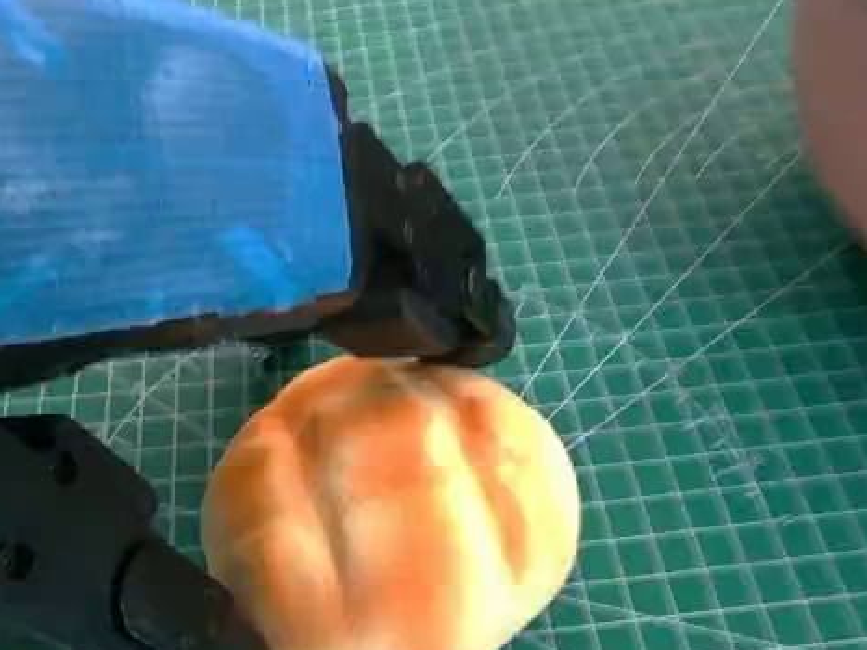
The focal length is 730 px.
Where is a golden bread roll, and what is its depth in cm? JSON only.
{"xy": [392, 509], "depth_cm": 12.4}
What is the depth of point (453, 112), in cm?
25.8
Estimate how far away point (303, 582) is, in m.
0.123
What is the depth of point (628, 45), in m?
0.270
